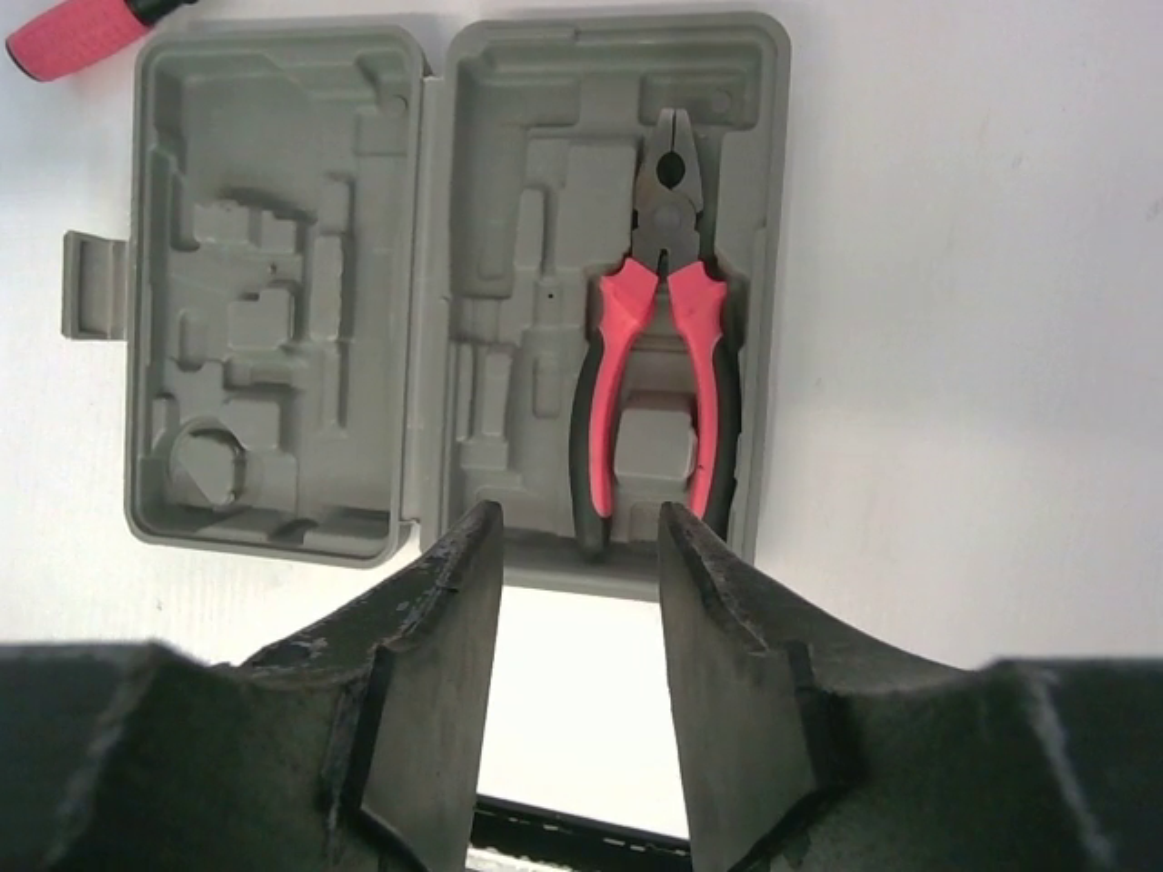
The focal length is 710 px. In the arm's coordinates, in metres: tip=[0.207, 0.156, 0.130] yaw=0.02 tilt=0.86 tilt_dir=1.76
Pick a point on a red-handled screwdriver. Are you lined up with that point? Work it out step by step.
Red-handled screwdriver: at (75, 35)
Going straight down, the gripper lands at: (635, 468)
Offset right in the image ≈ -0.232 m
Offset up in the image ≈ 0.173 m
Image right, in the arm's axes = (cos(yaw), sin(yaw)) = (cos(0.02), sin(0.02)) = (1.000, 0.020)
Image up, in the arm's axes = (-sin(yaw), cos(yaw)) = (-0.020, 1.000)
Move = offset right × image right + offset up × image up = -0.232 × (1.000, 0.020) + 0.173 × (-0.020, 1.000) = (-0.235, 0.168) m
New position = tip + move = (0.207, 0.156) + (-0.235, 0.168) = (-0.028, 0.324) m
Length of the move = √((-0.235)² + 0.168²) = 0.289 m
Lined up (within 0.02 m)? 0.289 ≥ 0.02, so no
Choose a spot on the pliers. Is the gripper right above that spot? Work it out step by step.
Pliers: at (667, 186)
Going straight down, the gripper lands at: (635, 468)
Offset right in the image ≈ 0.011 m
Offset up in the image ≈ 0.098 m
Image right, in the arm's axes = (cos(yaw), sin(yaw)) = (cos(0.02), sin(0.02)) = (1.000, 0.020)
Image up, in the arm's axes = (-sin(yaw), cos(yaw)) = (-0.020, 1.000)
Move = offset right × image right + offset up × image up = 0.011 × (1.000, 0.020) + 0.098 × (-0.020, 1.000) = (0.009, 0.098) m
New position = tip + move = (0.207, 0.156) + (0.009, 0.098) = (0.216, 0.254) m
Length of the move = √(0.009² + 0.098²) = 0.098 m
Lined up (within 0.02 m)? 0.098 ≥ 0.02, so no
